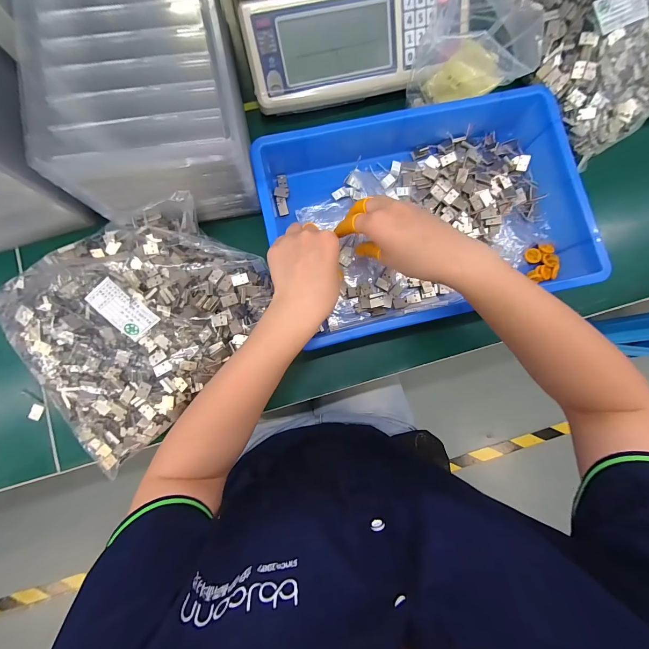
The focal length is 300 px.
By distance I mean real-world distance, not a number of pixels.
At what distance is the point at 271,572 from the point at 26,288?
36.9cm

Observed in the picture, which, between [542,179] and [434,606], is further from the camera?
[542,179]

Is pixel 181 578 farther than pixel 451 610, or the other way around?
pixel 181 578

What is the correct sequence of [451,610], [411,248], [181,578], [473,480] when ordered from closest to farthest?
[451,610], [181,578], [411,248], [473,480]

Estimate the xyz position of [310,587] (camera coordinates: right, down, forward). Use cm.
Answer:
(-0.8, 16.1, 18.8)

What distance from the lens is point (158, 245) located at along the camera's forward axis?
35.8 cm

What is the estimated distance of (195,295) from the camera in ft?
1.12

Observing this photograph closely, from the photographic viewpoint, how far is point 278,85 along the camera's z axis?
36.9 cm

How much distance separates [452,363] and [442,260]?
0.99m

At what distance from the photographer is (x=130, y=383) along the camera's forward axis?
1.083ft

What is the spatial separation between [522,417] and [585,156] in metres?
0.89

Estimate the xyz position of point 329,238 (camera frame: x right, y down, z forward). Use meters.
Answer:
(0.005, -0.085, 0.294)

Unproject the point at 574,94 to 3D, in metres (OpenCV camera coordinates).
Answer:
(0.313, -0.288, 0.366)

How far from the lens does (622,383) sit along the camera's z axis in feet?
0.85

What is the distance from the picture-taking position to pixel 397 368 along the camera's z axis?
390 mm

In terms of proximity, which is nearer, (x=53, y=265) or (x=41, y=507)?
(x=53, y=265)

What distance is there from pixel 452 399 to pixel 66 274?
119.1 cm

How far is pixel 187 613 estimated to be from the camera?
185mm

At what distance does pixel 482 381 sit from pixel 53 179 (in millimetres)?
1215

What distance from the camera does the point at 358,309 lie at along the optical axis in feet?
1.23

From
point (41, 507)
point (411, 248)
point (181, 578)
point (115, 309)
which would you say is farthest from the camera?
point (41, 507)

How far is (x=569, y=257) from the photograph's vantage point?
14.40 inches

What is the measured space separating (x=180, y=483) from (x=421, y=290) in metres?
0.33
